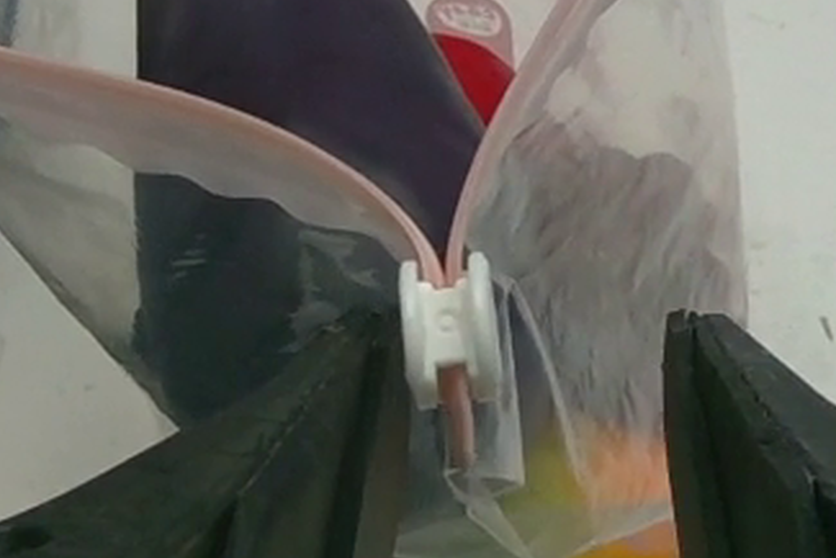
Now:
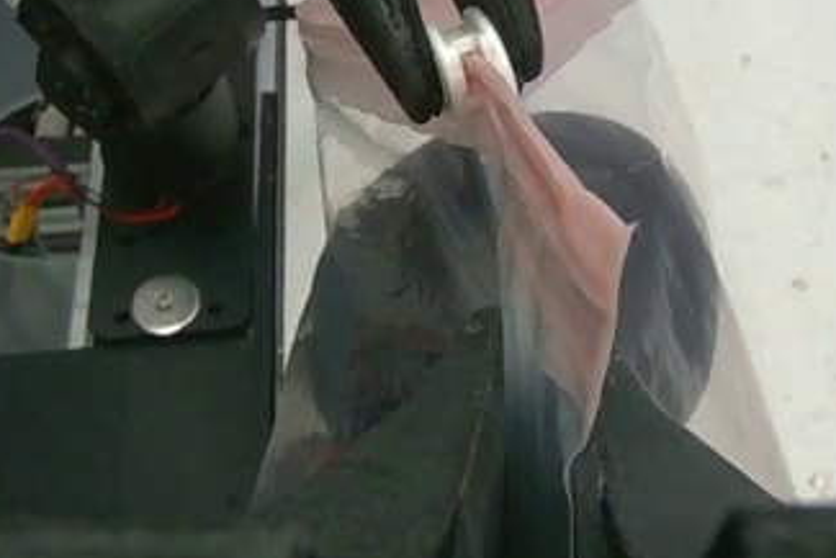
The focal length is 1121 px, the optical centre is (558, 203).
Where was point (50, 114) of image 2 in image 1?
out of view
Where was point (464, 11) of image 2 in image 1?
moved
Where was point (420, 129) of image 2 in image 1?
moved
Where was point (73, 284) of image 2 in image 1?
out of view
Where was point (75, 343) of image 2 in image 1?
out of view
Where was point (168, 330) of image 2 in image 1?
out of view
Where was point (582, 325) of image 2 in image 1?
moved
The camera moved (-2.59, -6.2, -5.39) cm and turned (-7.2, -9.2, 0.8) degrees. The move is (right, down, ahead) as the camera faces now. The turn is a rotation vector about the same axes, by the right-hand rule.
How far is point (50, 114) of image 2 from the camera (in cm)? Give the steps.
In image 1: out of view, so can't triangulate
Depth by eye ≈ 54.9 cm
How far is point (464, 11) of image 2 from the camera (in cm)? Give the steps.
In image 1: it moved, so can't triangulate
Depth by eye ≈ 16.2 cm
